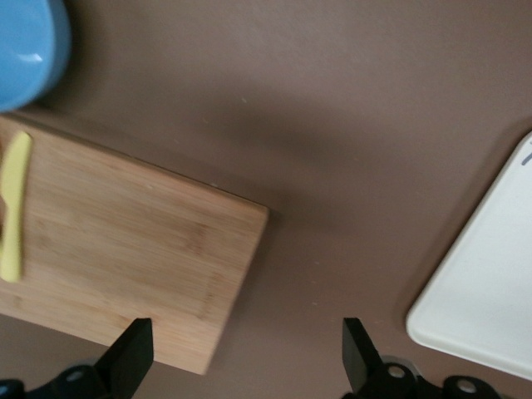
would 10 inches of forward travel leave the gripper short of the cutting board at (125, 267)
Answer: No
how much left or right till im lined up with the cutting board at (125, 267)
Answer: 5.7 inches left
